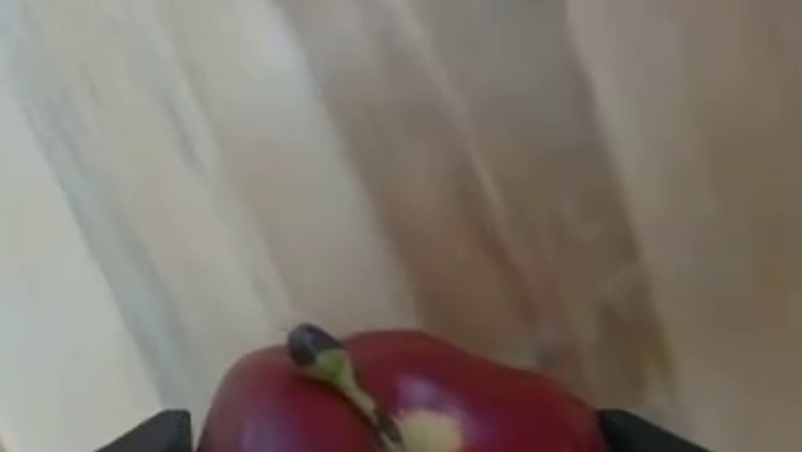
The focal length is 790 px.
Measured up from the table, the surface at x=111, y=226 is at 0cm.
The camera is 11cm above the table.
